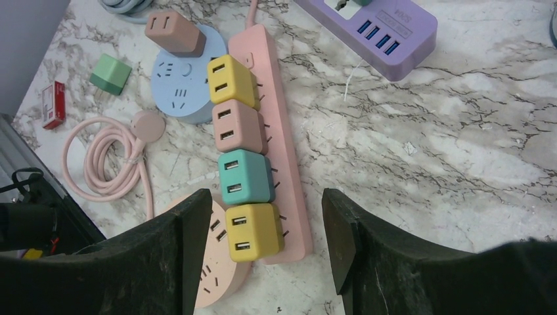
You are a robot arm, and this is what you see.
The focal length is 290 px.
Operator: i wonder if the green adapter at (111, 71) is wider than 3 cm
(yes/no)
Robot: Yes
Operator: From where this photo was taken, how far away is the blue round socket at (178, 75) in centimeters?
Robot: 31.6 cm or so.
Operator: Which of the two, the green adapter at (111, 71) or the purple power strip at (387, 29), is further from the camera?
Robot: The green adapter.
